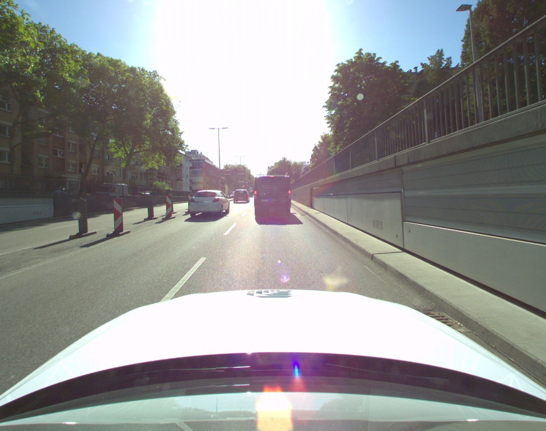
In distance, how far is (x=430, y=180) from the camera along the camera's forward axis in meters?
4.73

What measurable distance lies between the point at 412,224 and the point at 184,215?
12.5m

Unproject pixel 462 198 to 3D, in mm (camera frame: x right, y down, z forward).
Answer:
(2715, -258, 4031)

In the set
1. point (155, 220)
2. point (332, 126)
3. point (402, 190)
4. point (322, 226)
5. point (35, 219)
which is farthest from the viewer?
point (332, 126)

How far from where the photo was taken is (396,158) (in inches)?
223

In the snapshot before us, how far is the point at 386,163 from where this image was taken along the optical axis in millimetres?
6145

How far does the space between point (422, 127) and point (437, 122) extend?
1.60ft

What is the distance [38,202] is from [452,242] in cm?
2097

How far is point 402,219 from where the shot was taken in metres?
5.82

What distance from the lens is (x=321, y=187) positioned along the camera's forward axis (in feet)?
48.0

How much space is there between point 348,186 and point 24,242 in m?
10.6

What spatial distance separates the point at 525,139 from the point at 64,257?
27.0ft

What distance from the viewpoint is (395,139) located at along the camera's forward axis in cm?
637

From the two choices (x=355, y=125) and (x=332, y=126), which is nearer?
(x=355, y=125)

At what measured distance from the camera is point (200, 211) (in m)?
13.7

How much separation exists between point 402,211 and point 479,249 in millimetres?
2117

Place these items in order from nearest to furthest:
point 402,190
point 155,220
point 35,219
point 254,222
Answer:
1. point 402,190
2. point 254,222
3. point 155,220
4. point 35,219

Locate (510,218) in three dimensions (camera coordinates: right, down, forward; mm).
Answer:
(2724, 22, 3273)

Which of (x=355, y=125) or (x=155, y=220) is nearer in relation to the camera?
(x=155, y=220)

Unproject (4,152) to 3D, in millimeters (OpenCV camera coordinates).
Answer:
(-28171, -6564, 27653)

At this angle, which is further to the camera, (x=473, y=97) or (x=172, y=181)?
(x=172, y=181)

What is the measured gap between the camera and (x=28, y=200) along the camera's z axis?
15.8 meters

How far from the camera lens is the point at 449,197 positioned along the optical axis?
4.28 meters
